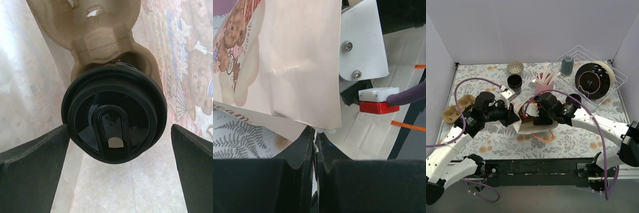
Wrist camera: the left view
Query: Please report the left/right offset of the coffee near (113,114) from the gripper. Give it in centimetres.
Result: left 0.5
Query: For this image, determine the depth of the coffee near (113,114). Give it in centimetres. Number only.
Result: 13.4
